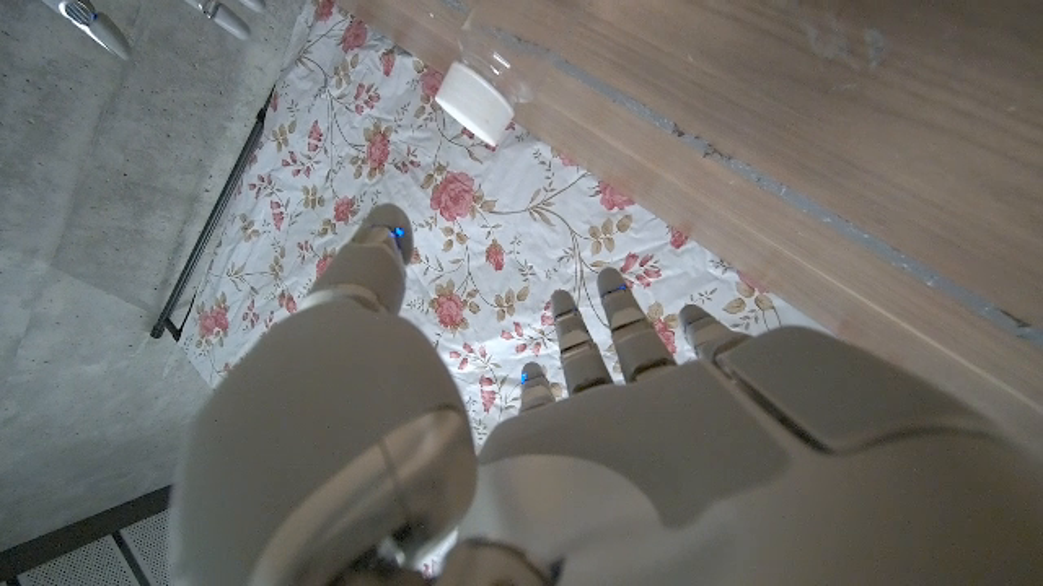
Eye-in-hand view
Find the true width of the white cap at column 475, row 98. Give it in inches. Looks like 0.9 in.
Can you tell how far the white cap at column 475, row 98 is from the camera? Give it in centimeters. The white cap at column 475, row 98 sits about 17.0 cm away.
